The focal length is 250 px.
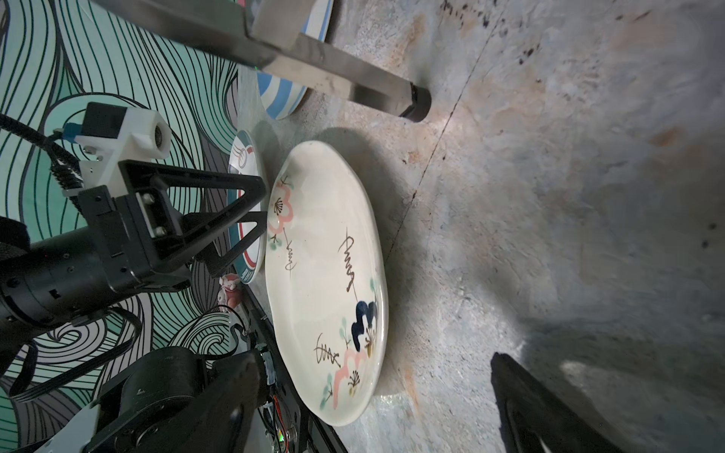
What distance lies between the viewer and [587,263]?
83 millimetres

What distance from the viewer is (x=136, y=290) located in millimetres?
162

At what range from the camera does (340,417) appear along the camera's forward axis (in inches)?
6.52

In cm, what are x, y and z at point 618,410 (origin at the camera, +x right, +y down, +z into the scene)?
(7.6, 5.5, 7.9)

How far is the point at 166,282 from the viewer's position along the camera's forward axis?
6.90 inches

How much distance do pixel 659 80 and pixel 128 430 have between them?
14.63 inches

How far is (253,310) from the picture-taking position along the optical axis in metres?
0.392

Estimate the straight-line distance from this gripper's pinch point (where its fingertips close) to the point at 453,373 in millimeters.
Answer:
53

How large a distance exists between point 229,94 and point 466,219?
0.553 meters

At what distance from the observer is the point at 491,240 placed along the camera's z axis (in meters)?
0.108

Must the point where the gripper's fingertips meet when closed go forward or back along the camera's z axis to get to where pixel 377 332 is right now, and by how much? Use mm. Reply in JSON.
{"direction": "forward", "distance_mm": 41}

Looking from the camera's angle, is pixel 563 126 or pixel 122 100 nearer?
pixel 563 126

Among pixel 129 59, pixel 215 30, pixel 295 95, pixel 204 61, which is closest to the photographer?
pixel 215 30

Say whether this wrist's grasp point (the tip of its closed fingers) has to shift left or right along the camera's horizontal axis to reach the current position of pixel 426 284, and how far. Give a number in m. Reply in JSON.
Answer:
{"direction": "right", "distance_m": 0.030}

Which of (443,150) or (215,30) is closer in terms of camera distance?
(215,30)

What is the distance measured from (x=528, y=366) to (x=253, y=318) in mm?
374

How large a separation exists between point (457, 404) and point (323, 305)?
12.2 centimetres

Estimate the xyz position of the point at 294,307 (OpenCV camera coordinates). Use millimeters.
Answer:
(-78, 80, 256)

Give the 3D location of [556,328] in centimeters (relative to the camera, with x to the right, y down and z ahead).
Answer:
(6.5, 3.5, 9.0)

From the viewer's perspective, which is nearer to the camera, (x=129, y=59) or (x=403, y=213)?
(x=403, y=213)

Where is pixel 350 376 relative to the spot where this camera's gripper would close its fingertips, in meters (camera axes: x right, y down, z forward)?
(-0.014, 0.047, 0.079)

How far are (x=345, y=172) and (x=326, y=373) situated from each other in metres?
0.149

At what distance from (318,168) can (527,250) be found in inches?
5.86

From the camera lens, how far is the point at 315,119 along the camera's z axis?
0.749 feet

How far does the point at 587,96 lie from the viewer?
0.082 metres

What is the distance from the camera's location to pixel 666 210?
7.0cm

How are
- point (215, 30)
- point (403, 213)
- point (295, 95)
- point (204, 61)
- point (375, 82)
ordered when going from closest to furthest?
point (215, 30) → point (375, 82) → point (403, 213) → point (295, 95) → point (204, 61)
